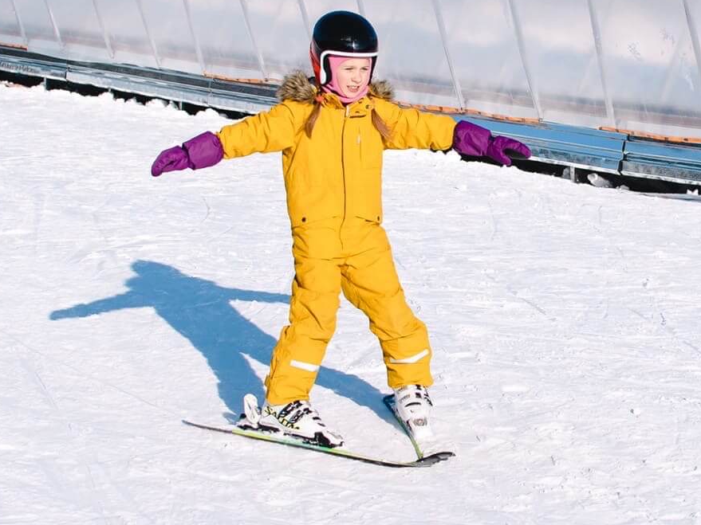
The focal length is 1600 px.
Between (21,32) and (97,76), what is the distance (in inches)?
74.9

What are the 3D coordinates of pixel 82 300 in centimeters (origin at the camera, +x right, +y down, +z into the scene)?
(-144, 20, 882)

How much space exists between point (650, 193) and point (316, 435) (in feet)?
21.9

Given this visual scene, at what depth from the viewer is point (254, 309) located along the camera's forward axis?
28.1ft

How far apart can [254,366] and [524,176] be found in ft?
18.6

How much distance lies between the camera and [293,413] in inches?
239

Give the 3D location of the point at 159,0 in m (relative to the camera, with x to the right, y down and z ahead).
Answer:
(-2.02, -2.80, 17.24)

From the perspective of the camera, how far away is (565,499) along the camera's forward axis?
561 cm

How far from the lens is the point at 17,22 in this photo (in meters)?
19.1

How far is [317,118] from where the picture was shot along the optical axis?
583cm

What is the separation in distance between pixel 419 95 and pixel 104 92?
4.90 m

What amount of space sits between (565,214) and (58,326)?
4.20 m

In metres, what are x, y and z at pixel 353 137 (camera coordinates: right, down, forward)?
(0.01, -0.46, 5.87)

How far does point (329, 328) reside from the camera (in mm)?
6042

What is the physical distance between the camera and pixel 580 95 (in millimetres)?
13237

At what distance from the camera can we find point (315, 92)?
5.85 m

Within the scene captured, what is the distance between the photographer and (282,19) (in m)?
15.9
